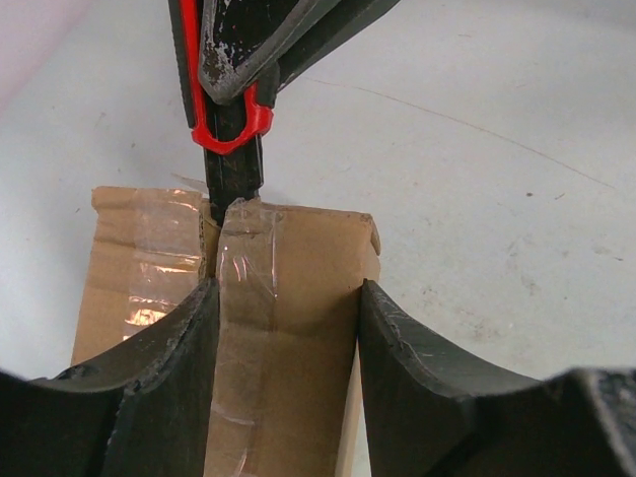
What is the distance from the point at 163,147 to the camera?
1.325 feet

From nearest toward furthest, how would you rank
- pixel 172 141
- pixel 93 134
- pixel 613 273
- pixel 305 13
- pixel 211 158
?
pixel 305 13
pixel 211 158
pixel 613 273
pixel 172 141
pixel 93 134

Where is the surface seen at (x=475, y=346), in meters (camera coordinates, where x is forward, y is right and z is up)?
(0.252, 0.089, -0.062)

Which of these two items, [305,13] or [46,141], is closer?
[305,13]

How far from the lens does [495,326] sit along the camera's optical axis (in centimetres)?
25.2

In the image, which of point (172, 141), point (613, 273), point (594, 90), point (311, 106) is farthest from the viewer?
point (172, 141)

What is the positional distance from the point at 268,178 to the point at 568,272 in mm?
216

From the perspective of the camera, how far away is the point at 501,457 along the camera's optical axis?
0.172ft

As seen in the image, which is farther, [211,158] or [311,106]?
[311,106]

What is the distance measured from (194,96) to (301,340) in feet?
0.286

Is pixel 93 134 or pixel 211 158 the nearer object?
pixel 211 158

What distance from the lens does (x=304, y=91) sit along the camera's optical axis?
0.367 metres

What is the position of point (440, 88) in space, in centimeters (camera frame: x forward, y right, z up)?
(32.1, 8.9, 10.9)

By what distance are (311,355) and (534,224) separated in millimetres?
190

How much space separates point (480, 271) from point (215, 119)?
0.188 meters

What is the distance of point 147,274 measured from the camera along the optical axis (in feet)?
0.494

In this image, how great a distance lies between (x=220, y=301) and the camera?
0.142 meters

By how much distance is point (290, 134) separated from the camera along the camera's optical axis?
356mm

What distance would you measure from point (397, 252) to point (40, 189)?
15.39 inches

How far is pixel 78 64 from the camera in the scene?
0.514 metres

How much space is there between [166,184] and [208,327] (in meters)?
0.301

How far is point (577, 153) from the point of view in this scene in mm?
271

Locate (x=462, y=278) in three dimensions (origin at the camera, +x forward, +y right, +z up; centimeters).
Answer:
(26.8, 8.7, -2.4)
